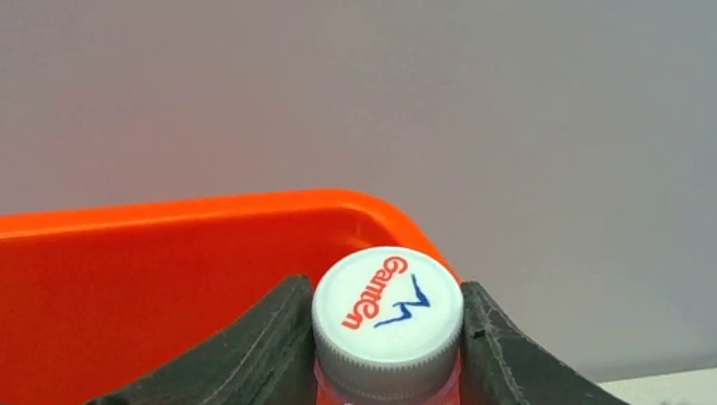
As far as I can tell, the point at (58, 188) is 0.456 meters from the camera.
The point at (700, 189) sits 0.622 meters from the camera.
The point at (405, 367) has a depth from the camera of 0.108 meters.
